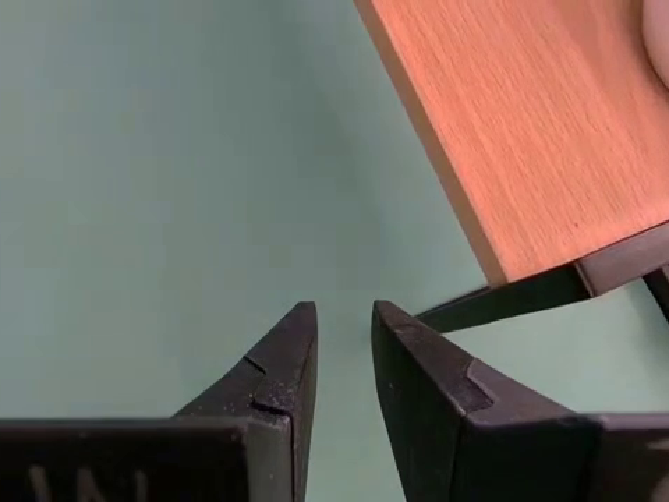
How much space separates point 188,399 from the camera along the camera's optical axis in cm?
26.8

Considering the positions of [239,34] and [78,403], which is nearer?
[78,403]

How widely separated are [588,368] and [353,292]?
179 mm

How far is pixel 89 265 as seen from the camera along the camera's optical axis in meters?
0.275

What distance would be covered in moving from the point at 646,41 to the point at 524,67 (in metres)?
0.053

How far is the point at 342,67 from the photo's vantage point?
13.72 inches

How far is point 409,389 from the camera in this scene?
0.082m

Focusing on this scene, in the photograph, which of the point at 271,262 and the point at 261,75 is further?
the point at 261,75

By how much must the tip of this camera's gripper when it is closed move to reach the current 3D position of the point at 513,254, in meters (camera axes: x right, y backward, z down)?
(0.057, -0.051, -0.018)

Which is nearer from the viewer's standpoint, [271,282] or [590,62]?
[590,62]

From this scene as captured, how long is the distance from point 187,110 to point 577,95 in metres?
0.242

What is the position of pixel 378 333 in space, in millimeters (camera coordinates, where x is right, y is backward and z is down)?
(10, -100, 18)

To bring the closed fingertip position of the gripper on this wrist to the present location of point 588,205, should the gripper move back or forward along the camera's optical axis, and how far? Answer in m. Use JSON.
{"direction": "forward", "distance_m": 0.064}

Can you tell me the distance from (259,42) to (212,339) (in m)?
0.223

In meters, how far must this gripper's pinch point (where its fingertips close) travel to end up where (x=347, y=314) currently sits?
0.194

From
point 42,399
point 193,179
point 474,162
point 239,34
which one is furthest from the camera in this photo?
point 239,34

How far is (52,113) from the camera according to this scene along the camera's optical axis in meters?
0.294

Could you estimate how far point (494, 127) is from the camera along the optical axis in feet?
0.575

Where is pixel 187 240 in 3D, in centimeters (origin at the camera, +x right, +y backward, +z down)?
(-9.7, -29.2, -0.7)

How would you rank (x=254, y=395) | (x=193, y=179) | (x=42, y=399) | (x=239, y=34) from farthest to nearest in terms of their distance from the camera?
(x=239, y=34) → (x=193, y=179) → (x=42, y=399) → (x=254, y=395)

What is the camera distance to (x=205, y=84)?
1.056 ft

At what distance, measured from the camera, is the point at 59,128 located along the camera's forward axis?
29.2 centimetres

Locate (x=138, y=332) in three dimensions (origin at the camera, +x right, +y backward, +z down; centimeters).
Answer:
(-12.1, -27.1, 5.0)

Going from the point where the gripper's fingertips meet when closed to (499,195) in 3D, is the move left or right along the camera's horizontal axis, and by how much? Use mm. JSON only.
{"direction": "right", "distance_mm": 55}

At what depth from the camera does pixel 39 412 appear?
0.249 meters

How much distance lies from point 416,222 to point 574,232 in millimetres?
164

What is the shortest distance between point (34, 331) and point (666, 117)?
34.0 cm
